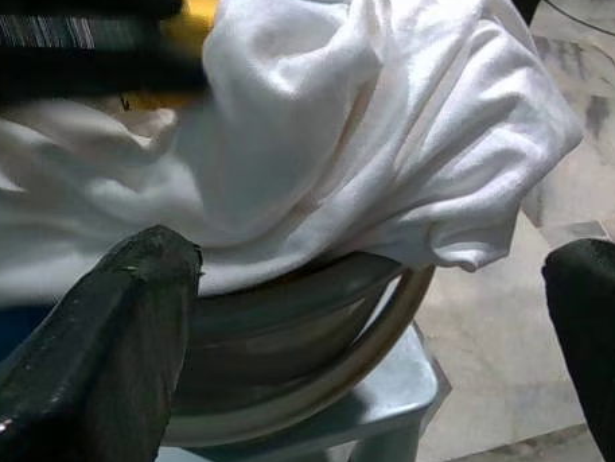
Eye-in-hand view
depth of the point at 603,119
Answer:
Roughly 1192 mm.
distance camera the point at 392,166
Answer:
It's about 203 mm away.
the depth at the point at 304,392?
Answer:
Depth: 332 mm.
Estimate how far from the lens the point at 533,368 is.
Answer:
It's roughly 818 mm from the lens.
